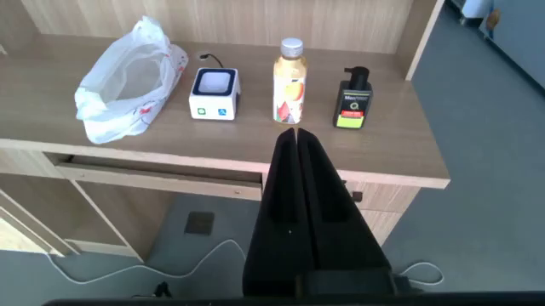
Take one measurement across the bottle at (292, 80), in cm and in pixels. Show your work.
True size ≈ 6.0 cm
Edges: (273, 79), (305, 81)
Size in the image = √((305 - 273)² + (81 - 79)²) = 32 px
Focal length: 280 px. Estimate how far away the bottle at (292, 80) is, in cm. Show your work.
Distance from the camera = focal length · true size / size in the image = 280 · 6.0 / 32 = 52.5 cm
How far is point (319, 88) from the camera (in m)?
0.712
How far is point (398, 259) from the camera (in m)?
1.215
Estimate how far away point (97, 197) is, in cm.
83.5
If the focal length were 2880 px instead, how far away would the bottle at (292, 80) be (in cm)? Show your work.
Distance from the camera = focal length · true size / size in the image = 2880 · 6.0 / 32 = 540.0 cm
